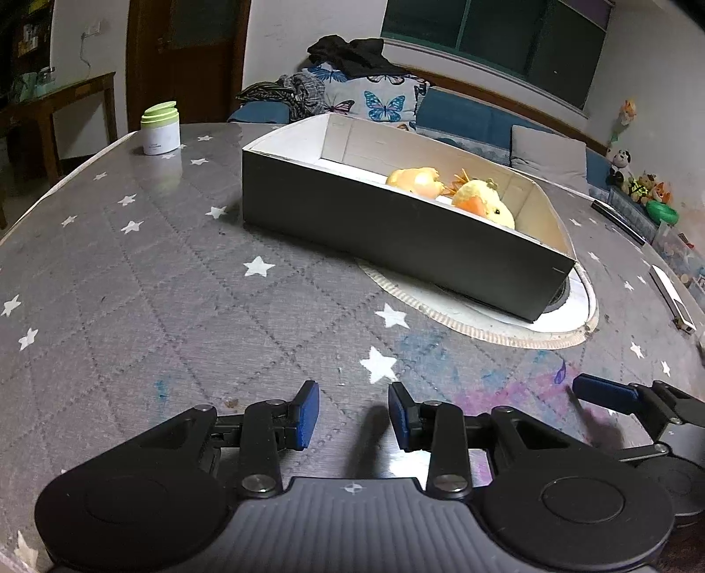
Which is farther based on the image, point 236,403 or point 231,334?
point 231,334

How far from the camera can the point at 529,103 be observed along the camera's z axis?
1980 millimetres

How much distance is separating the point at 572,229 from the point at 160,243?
0.559 meters

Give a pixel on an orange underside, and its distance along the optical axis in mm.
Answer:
(417, 180), 287 mm

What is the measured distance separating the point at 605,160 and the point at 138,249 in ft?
9.219

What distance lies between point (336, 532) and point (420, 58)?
2.606 m

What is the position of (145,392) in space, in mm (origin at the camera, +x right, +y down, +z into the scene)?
(-118, 46, 153)

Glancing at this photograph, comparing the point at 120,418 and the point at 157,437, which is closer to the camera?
the point at 157,437

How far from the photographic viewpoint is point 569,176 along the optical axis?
164.8 centimetres

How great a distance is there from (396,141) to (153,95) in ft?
7.548

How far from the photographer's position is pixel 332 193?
0.760 ft

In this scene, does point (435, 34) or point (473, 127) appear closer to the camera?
point (473, 127)

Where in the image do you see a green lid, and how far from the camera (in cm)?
(160,113), 35.2 cm

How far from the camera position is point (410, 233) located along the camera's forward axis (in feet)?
0.775

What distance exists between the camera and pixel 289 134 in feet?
0.959

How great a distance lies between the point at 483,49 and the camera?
6.138ft

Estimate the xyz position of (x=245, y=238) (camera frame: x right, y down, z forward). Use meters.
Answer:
(-0.093, -0.061, 0.264)

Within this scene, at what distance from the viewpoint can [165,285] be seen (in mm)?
211

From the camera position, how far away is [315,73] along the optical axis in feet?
4.286
